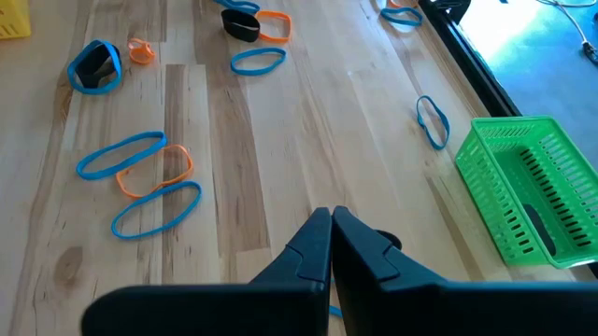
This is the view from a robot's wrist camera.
What margin of depth does the surface at [204, 52] have over the surface at [301, 163]? I need it in centimetres. The difference in camera distance, the surface at [204, 52] minus the surface at [301, 163], is 5.7 cm.
How do the green basket at [528, 187] and the surface at [51, 108] compare, which is closer to the camera? Weighing the green basket at [528, 187] against the surface at [51, 108] for camera distance, the nearer is the surface at [51, 108].
Distance, the green basket at [528, 187] to the surface at [204, 52]? I need it in centimetres. From the green basket at [528, 187] to the surface at [204, 52] it is 41.4 cm.
